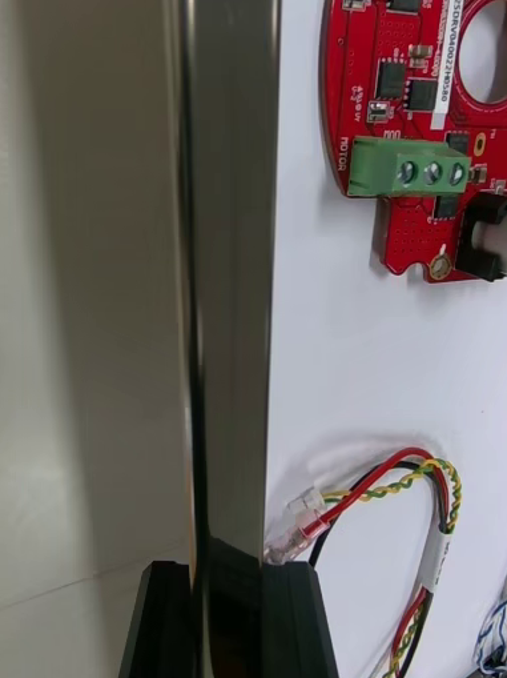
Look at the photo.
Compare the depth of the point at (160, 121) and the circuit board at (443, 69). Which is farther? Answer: The circuit board at (443, 69)
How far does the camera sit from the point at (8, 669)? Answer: 12.4 centimetres
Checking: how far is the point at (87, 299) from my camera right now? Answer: 9.7 centimetres
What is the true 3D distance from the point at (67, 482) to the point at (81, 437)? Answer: 1.1 centimetres
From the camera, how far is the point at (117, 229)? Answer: 9.5 centimetres
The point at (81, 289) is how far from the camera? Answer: 9.6 centimetres
